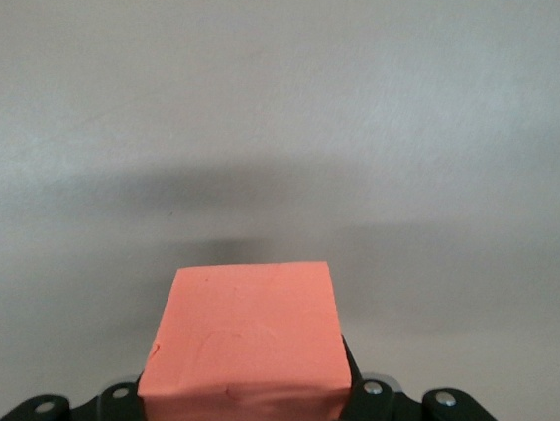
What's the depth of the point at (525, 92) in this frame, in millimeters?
230 millimeters.
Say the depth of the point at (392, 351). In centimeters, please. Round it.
26 centimeters.
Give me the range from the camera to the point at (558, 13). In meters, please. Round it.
0.22 meters.
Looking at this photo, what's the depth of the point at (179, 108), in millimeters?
247 millimeters.
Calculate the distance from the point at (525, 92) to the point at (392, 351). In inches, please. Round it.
7 inches.
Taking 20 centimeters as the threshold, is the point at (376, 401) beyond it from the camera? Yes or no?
No.
